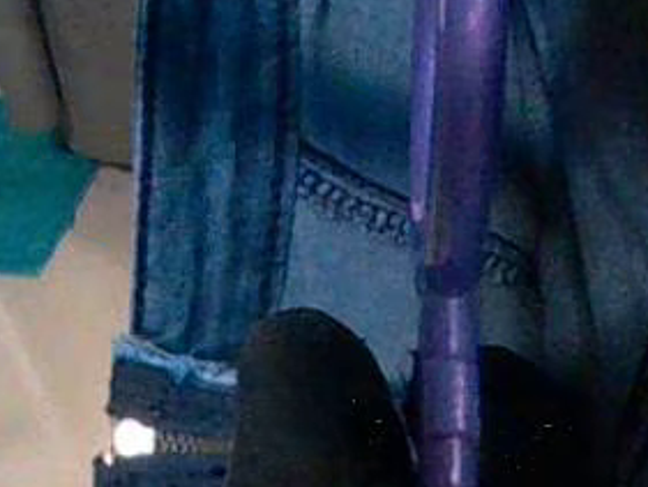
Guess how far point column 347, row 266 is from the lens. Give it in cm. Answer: 18.9 centimetres.
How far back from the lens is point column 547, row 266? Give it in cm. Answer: 15.0 centimetres.
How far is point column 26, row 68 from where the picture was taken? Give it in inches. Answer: 42.1 inches.
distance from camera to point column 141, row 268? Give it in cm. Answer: 18.7 centimetres.
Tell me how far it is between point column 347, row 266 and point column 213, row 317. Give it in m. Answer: 0.029 metres.
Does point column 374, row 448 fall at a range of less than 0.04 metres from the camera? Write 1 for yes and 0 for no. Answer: 0
